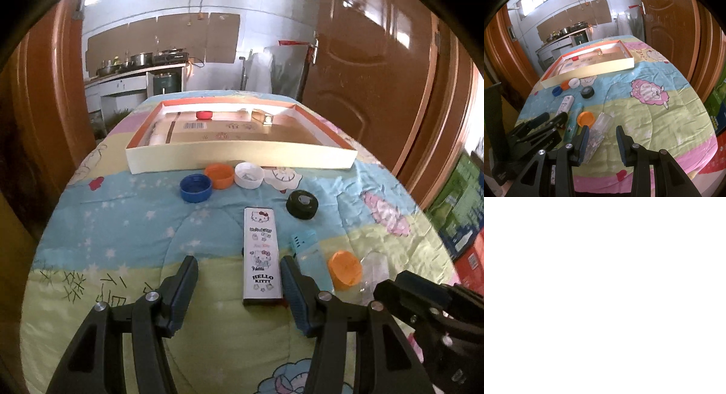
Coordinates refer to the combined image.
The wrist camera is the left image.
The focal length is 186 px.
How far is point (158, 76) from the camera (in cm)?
124.3
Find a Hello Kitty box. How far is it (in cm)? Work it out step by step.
Position in the image: (262, 255)
Edges: (243, 254), (278, 254)
Span in the image = 278 - 243 = 35 px
Real span: about 2.4 cm
Distance = focal length * real span / span in the image = 186 * 2.4 / 35 = 12.8 cm
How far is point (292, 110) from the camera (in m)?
0.369
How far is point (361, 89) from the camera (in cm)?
51.4
